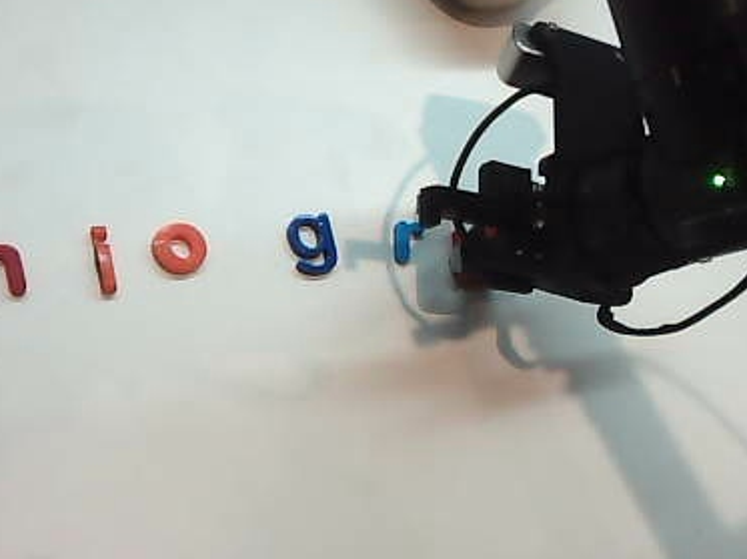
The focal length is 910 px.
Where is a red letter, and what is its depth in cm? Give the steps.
Pixel: (175, 233)
Opposite edges: (153, 249), (205, 249)
Size in the image = 205 - 153 = 52 px
Actual size ≈ 2.4 cm
Depth = focal length · actual size / size in the image = 910 · 2.4 / 52 = 42.0 cm
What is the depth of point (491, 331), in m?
0.496
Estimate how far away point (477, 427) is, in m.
0.472
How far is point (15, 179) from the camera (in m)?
0.415
